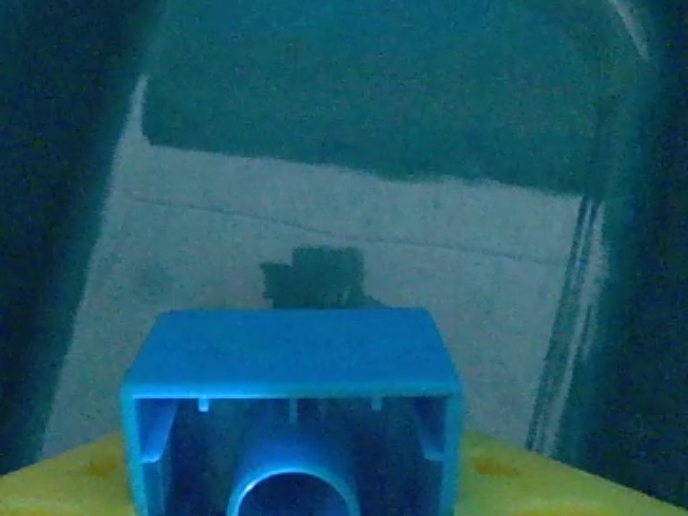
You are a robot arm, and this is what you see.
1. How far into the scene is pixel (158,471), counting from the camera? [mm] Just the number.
72
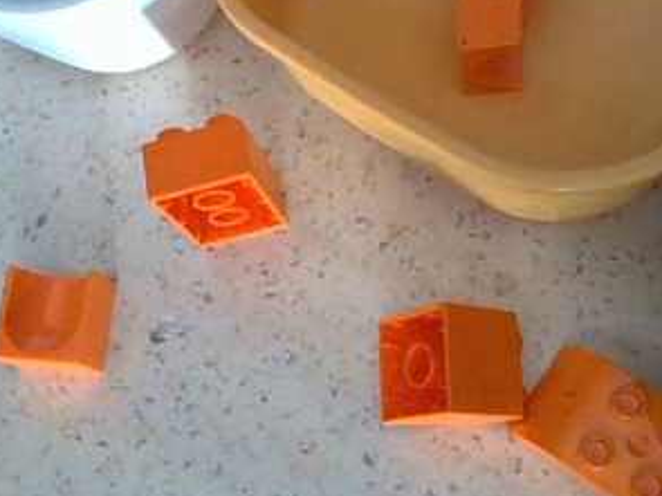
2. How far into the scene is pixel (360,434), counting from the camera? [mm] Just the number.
274
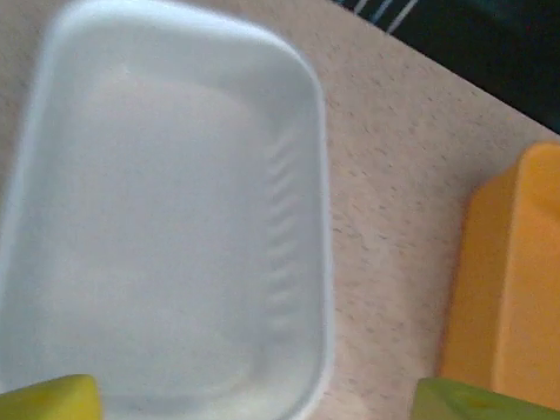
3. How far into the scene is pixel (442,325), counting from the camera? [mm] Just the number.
343
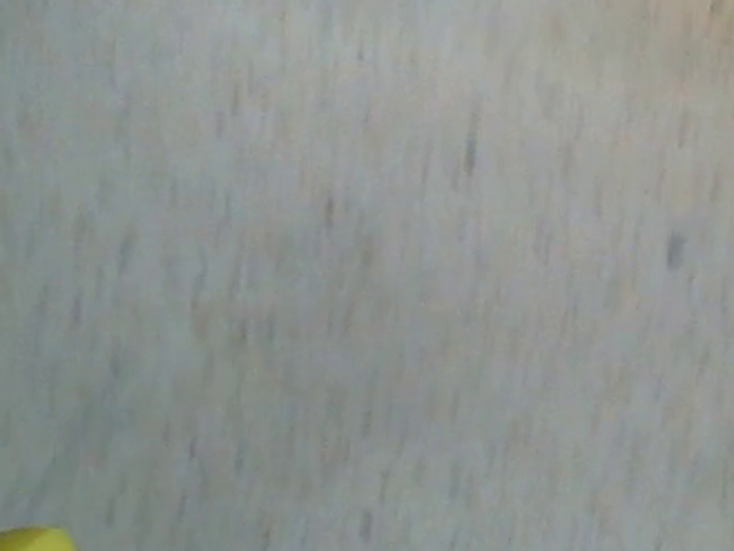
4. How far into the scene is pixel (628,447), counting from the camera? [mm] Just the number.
239
